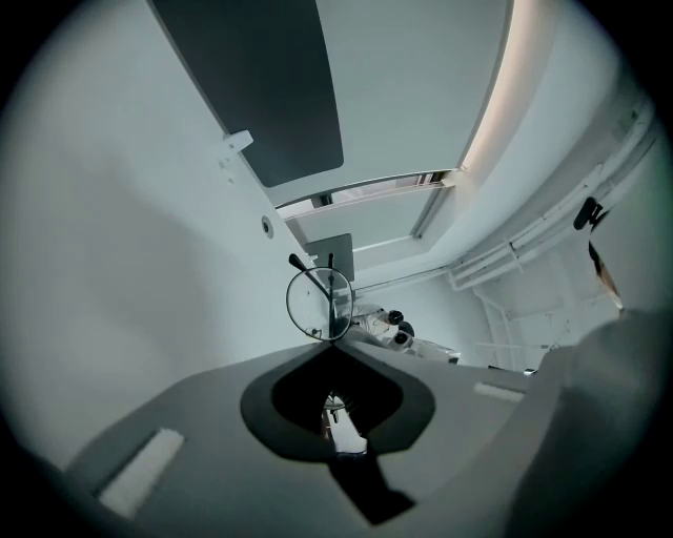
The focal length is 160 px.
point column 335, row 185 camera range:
641 mm
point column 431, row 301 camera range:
1896 mm
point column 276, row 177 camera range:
371 mm
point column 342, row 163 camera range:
377 mm
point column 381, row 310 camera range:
1806 mm
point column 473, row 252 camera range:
1558 mm
